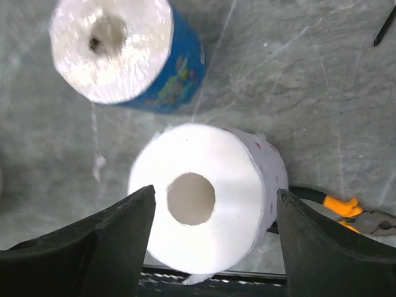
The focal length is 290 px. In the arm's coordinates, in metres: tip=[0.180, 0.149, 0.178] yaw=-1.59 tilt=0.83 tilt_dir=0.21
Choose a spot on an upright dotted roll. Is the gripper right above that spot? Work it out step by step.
Upright dotted roll: at (207, 195)
Where the gripper would land: (233, 180)
Gap right in the image ≈ -0.022 m
Gap up in the image ≈ -0.013 m
Image right, in the arm's axes = (cos(yaw), sin(yaw)) = (cos(-1.59), sin(-1.59)) = (-0.019, -1.000)
Image up, in the arm's axes = (-sin(yaw), cos(yaw)) = (1.000, -0.019)
Move = gap right · image right + gap up · image up = -0.022 · (-0.019, -1.000) + (-0.013) · (1.000, -0.019) = (-0.013, 0.022) m
Target = tip + move = (0.180, 0.149) + (-0.013, 0.022) = (0.167, 0.171) m
Distance to move = √((-0.013)² + 0.022²) = 0.026 m
Lined up (within 0.02 m)? 0.026 ≥ 0.02, so no
